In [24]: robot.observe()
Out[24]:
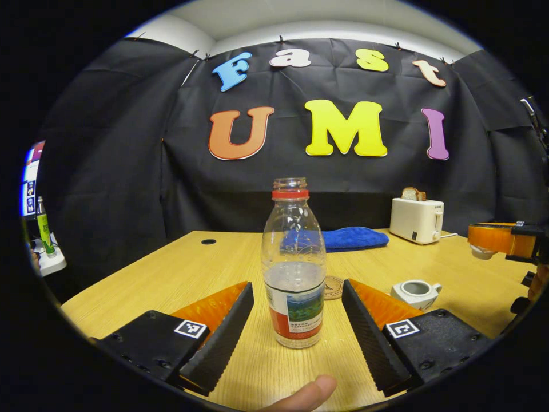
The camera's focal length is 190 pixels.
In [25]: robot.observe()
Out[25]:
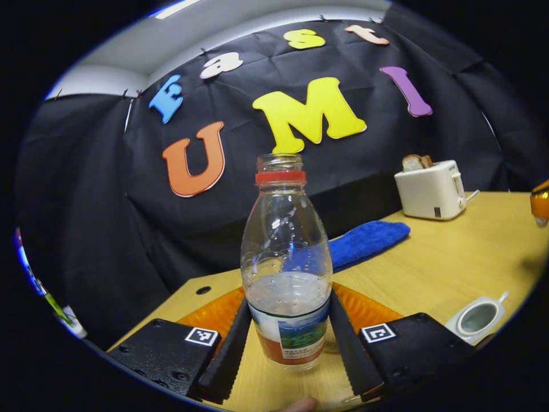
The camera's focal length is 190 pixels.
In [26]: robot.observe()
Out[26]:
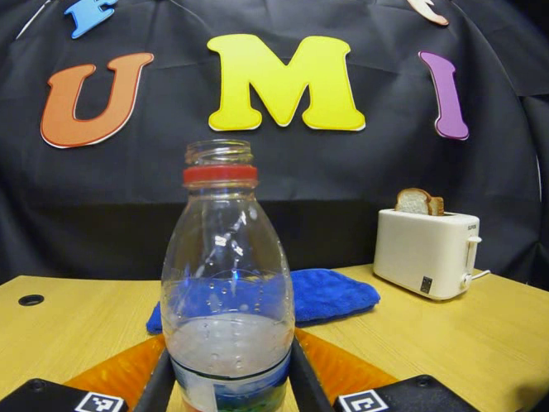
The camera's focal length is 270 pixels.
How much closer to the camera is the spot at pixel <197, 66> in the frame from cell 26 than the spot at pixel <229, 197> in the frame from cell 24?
21.0 cm

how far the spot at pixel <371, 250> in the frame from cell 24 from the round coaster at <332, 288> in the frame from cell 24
25.3 cm

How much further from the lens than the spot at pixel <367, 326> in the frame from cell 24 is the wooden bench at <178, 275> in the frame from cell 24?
26.6 cm

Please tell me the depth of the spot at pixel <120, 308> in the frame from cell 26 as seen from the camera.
33.2 cm

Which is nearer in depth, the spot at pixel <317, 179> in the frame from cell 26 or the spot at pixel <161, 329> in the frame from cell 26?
The spot at pixel <161, 329> in the frame from cell 26

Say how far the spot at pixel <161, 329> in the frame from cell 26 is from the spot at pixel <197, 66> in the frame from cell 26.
59.5 cm

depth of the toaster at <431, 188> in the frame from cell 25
33.7 cm

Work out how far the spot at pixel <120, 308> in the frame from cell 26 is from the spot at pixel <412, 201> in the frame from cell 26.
57.5 cm

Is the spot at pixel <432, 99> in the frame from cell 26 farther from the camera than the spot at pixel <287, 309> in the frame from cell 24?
Yep

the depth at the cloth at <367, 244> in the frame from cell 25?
37.2 cm

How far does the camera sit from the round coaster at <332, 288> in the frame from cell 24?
28.6 cm

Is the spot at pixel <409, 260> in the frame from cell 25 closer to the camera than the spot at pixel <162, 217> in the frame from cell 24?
Yep

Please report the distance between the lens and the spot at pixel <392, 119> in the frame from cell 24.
59.6 cm

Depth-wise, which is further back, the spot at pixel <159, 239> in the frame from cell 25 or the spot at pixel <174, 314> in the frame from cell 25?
The spot at pixel <159, 239> in the frame from cell 25

